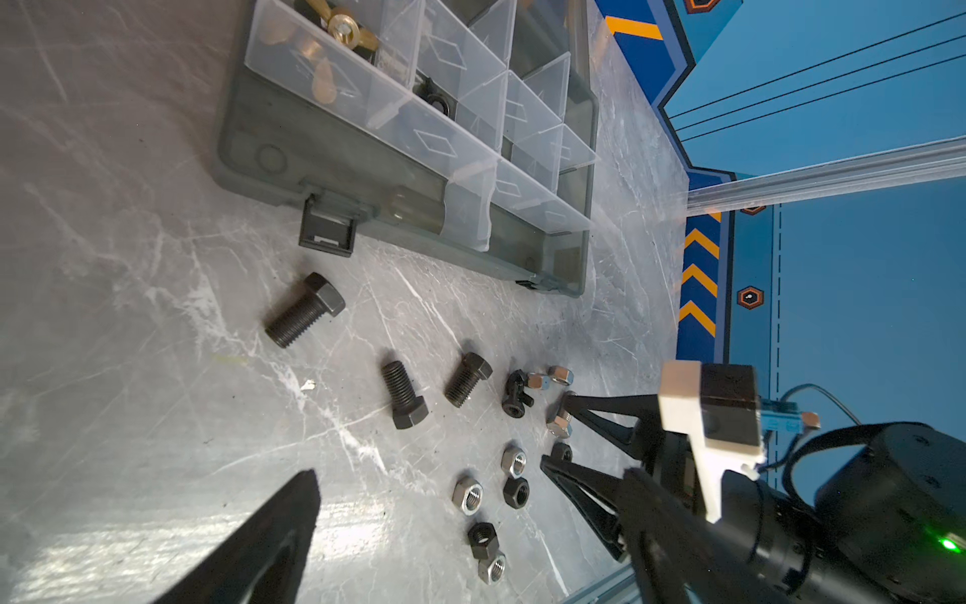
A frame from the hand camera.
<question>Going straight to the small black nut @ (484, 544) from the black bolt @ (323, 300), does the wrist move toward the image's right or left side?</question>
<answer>Right</answer>
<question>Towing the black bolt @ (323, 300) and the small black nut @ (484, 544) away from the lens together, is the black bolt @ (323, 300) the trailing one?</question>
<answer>Yes</answer>
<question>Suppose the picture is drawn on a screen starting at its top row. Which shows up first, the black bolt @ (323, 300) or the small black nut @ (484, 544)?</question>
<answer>The black bolt</answer>
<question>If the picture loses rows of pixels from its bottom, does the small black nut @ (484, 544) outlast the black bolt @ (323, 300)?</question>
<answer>No</answer>
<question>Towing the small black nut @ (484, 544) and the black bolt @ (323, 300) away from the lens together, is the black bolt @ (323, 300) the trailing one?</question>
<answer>Yes</answer>
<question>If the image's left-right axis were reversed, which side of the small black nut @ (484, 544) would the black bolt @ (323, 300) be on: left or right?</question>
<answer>Right</answer>
